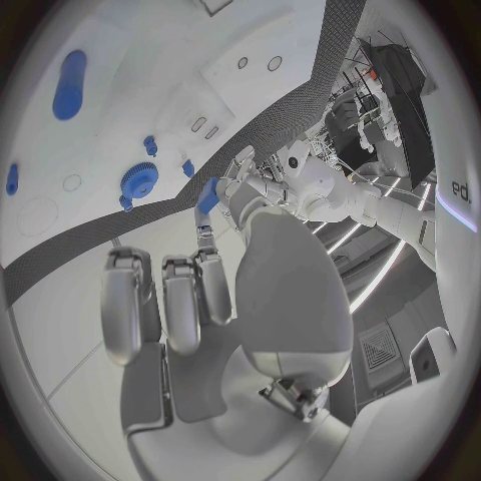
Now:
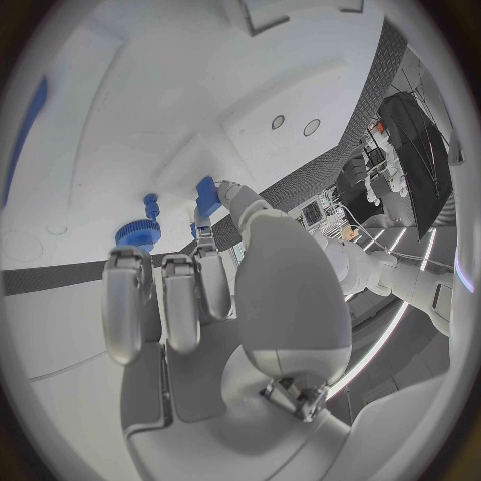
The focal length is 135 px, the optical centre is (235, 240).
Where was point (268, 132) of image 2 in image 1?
[236, 72]
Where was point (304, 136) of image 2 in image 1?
[269, 71]
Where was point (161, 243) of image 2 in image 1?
[159, 184]
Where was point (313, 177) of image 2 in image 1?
[294, 114]
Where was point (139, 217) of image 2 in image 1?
[140, 160]
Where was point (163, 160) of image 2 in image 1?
[159, 105]
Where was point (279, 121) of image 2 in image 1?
[243, 62]
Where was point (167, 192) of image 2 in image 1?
[163, 132]
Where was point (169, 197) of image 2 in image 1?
[165, 135]
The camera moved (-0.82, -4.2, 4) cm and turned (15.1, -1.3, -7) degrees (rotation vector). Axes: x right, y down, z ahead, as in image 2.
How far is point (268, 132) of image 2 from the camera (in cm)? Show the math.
Same point in image 1: (236, 72)
Lens distortion: too large to triangulate
Depth by eye ≈ 10.6 cm
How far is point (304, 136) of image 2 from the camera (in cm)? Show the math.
Same point in image 1: (269, 71)
Lens distortion: too large to triangulate
Depth by eye ≈ 12.7 cm
